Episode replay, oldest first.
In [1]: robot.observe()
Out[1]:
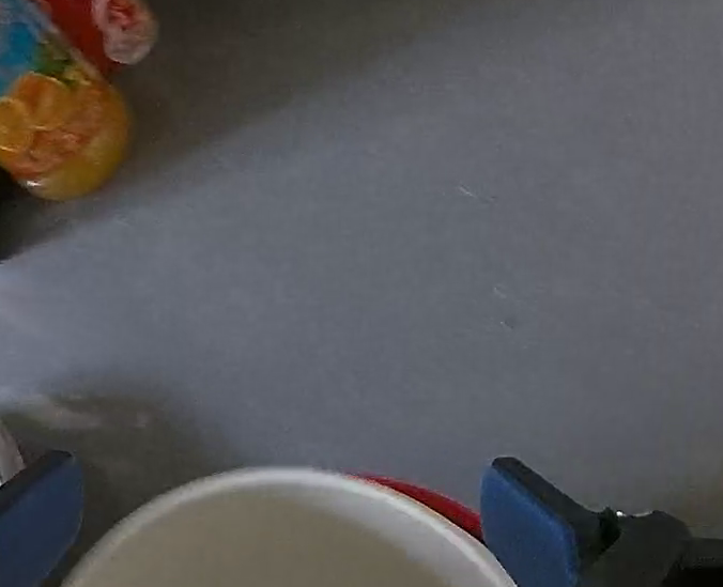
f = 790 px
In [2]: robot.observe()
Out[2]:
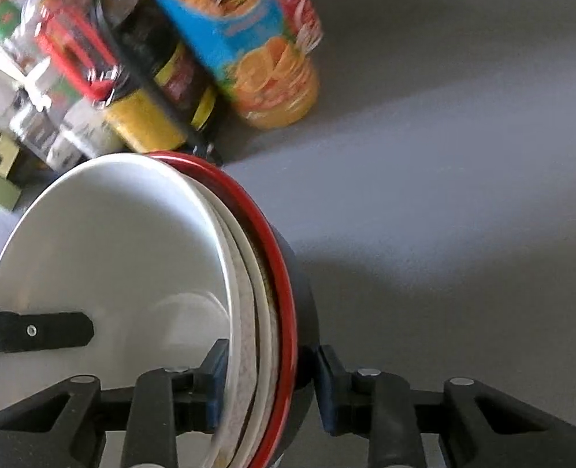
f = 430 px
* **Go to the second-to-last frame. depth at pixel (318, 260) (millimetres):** 385
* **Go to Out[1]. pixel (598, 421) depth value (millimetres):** 301
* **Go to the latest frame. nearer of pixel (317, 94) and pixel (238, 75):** pixel (238, 75)
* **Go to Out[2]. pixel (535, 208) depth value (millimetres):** 285
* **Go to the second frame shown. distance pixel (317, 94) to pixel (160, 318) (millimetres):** 284
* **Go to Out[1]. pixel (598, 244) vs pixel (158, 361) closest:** pixel (598, 244)
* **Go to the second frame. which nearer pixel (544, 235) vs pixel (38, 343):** pixel (38, 343)
